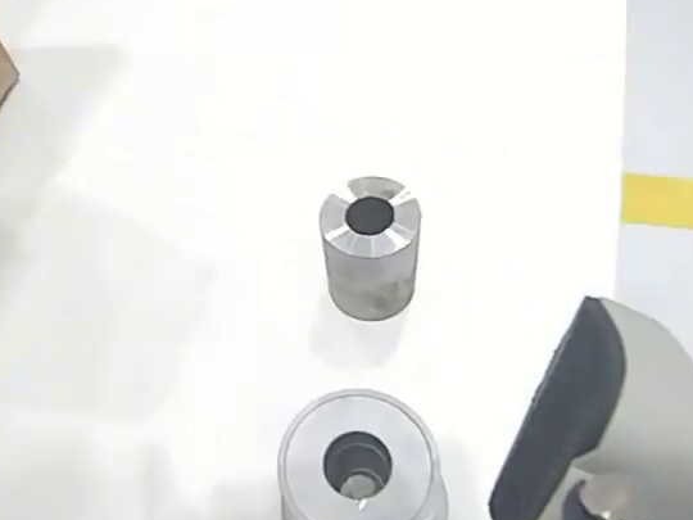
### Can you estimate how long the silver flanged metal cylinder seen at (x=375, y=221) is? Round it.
About 0.06 m

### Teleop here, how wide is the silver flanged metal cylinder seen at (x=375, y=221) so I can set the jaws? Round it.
About 0.04 m

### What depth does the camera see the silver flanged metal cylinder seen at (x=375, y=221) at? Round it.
About 0.25 m

